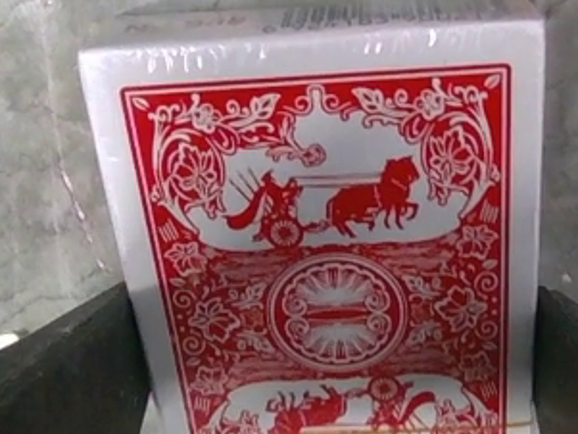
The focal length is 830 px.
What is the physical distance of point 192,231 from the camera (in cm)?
12.7

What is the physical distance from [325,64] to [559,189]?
5.2cm

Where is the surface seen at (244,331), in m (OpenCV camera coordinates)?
(-0.007, 0.018, 0.135)

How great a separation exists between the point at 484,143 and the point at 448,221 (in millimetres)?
14

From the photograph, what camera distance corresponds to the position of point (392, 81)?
0.114m

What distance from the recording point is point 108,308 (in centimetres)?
12.9

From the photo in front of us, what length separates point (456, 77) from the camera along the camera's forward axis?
113mm

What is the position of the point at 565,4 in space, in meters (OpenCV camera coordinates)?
(0.044, -0.033, 0.126)

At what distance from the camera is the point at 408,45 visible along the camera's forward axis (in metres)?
0.111

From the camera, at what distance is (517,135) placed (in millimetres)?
116

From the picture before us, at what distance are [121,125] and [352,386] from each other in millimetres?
56

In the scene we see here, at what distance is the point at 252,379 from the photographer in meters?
0.139

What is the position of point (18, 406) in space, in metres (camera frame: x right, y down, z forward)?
(-0.030, 0.021, 0.095)

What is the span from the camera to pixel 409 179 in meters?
0.120

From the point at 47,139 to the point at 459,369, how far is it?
7.9 centimetres

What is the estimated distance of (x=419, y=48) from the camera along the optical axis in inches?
4.39
